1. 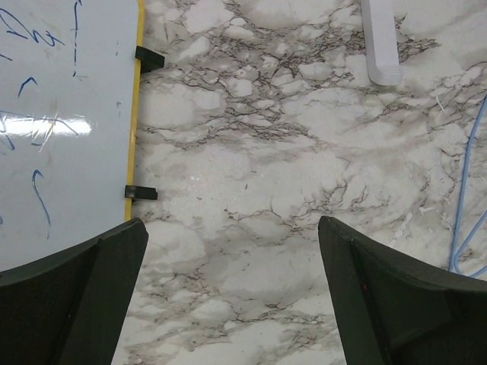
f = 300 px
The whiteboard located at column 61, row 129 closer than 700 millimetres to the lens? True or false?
True.
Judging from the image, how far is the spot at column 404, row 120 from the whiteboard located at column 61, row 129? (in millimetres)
379 millimetres.
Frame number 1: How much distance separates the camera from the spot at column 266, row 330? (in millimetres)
341 millimetres.
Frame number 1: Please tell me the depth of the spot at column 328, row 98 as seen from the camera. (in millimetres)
359 millimetres.
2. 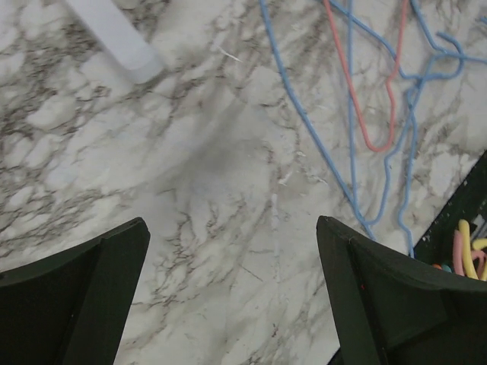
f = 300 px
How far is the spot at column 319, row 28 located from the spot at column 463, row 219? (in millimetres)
292 millimetres.
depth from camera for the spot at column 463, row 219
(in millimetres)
372 millimetres.
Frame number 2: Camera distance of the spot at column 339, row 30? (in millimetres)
318 millimetres.
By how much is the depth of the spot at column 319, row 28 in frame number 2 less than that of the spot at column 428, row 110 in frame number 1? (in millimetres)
56 millimetres.
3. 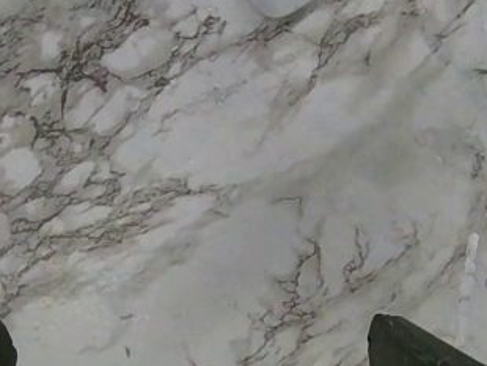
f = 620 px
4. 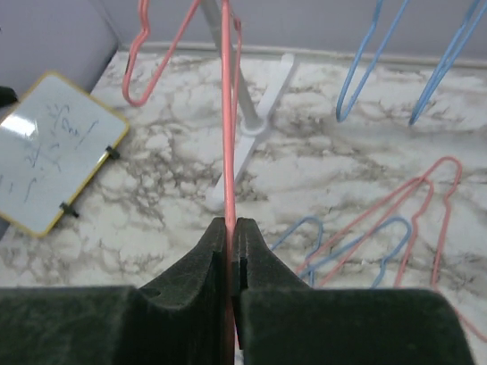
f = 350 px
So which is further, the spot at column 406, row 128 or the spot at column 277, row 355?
The spot at column 406, row 128.
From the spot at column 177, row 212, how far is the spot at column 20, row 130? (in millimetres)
374 millimetres.
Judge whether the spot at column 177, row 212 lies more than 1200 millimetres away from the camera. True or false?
False.
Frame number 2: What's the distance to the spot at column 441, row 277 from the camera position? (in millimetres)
74 millimetres.
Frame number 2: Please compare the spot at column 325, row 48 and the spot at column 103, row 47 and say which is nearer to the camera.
The spot at column 103, row 47.
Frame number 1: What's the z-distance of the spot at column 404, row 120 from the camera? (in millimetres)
365 millimetres.
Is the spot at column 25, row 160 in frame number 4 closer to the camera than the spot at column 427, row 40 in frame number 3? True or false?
False.
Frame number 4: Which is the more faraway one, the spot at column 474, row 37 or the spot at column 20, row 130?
The spot at column 20, row 130.
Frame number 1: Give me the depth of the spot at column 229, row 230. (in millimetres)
344 millimetres.
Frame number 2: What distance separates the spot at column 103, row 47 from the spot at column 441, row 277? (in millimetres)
289 millimetres.
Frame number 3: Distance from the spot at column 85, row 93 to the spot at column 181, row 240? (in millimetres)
96 millimetres.
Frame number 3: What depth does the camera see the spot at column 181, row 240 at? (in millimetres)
337 millimetres.
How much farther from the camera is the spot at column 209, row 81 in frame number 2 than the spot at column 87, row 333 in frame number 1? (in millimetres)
189 millimetres.
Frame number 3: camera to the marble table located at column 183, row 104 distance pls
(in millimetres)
341 millimetres.
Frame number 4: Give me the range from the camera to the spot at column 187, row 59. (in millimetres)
856 millimetres.
